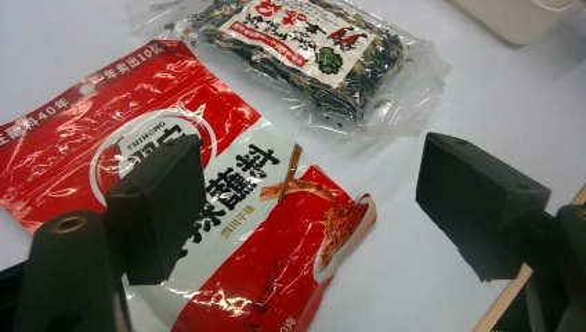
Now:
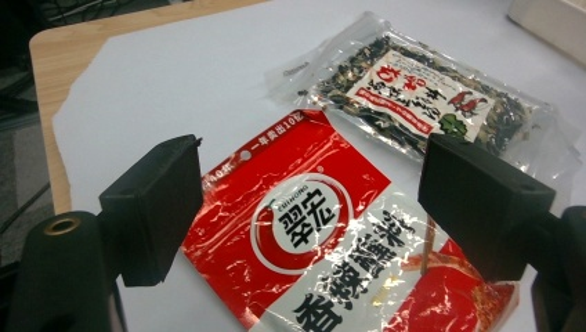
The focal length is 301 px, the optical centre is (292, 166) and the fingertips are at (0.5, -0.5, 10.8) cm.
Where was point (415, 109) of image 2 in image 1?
[291, 43]
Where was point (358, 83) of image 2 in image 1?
[234, 17]
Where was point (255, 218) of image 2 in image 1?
[96, 159]
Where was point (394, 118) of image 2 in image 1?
[268, 51]
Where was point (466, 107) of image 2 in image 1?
[345, 41]
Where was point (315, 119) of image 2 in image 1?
[177, 52]
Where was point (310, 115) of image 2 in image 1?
[168, 46]
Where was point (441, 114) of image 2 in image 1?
[318, 47]
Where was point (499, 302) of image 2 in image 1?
[349, 219]
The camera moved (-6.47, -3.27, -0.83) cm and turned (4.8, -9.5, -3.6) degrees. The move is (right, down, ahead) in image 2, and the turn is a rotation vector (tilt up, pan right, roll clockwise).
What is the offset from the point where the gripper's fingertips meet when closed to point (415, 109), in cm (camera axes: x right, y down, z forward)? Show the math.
Same point in image 1: (291, 43)
Lens distortion: small
Without the rotation = (291, 43) rotated by (-4.8, 9.5, 3.6) degrees = (347, 72)
Parallax in x = 347 − 415 = -68 px
Pixels from centre = 347 − 292 = 55 px
Depth = (focal length × move right − pixels from centre × move ahead) / parallax = (301 × (-6.47) − 55 × (-0.83)) / (-68) = (-1947.47 − (-45.65)) / (-68) = -1901.82 / (-68) = 28.0 cm
Right of the camera = (x − centre x) × depth / focal length = (415 − 292) × 28.0 / 301 = 11.4 cm
Down from the camera = (y − centre y) × depth / focal length = (109 − 166) × 28.0 / 301 = -5.3 cm
Offset = (right, down, depth) − fingertips = (11.4, -5.3, 28.0) − (0.5, -0.5, 10.8) = (10.9, -4.8, 17.2) cm
Is that point where the fingertips would close? no
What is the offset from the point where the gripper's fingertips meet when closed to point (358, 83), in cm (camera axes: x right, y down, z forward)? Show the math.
Same point in image 1: (234, 17)
Lens distortion: small
Without the rotation = (234, 17) rotated by (-4.8, 9.5, 3.6) degrees = (294, 48)
Parallax in x = 294 − 358 = -64 px
Pixels from centre = 294 − 292 = 2 px
Depth = (focal length × move right − pixels from centre × move ahead) / parallax = (301 × (-6.47) − 2 × (-0.83)) / (-64) = (-1947.47 − (-1.66)) / (-64) = -1945.81 / (-64) = 30.4 cm
Right of the camera = (x − centre x) × depth / focal length = (358 − 292) × 30.4 / 301 = 6.7 cm
Down from the camera = (y − centre y) × depth / focal length = (83 − 166) × 30.4 / 301 = -8.4 cm
Offset = (right, down, depth) − fingertips = (6.7, -8.4, 30.4) − (0.5, -0.5, 10.8) = (6.2, -7.9, 19.6) cm
Is that point where the fingertips would close? no
